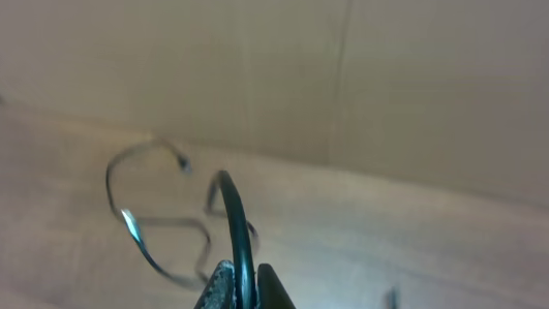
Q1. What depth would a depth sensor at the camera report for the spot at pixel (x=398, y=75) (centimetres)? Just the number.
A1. 46.2

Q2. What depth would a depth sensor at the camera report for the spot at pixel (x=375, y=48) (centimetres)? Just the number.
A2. 43.6

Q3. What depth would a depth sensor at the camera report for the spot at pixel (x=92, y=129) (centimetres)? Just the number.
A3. 74.9

